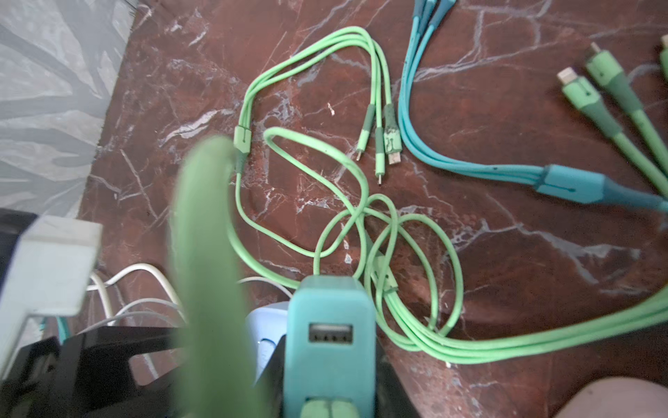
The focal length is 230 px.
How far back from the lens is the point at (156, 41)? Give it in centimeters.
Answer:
Roughly 33.4 cm
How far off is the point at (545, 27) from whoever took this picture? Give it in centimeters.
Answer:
Roughly 13.6 cm
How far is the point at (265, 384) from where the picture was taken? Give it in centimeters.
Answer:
Roughly 6.9 cm
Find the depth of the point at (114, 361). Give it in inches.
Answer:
Roughly 5.3 in
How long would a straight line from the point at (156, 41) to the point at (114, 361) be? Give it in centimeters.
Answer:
Roughly 38.2 cm
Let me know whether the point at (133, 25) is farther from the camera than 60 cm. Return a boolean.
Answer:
False
